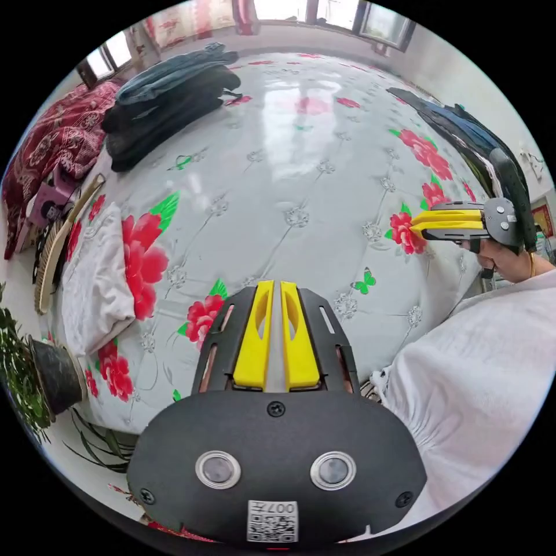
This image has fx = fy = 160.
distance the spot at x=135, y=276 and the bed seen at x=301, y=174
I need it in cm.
Approx. 34.0cm
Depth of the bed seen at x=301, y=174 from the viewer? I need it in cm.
Approx. 24.2cm
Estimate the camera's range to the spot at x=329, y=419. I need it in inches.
Approx. 1.7in
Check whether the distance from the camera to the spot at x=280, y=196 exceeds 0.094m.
Yes
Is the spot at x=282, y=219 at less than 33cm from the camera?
Yes
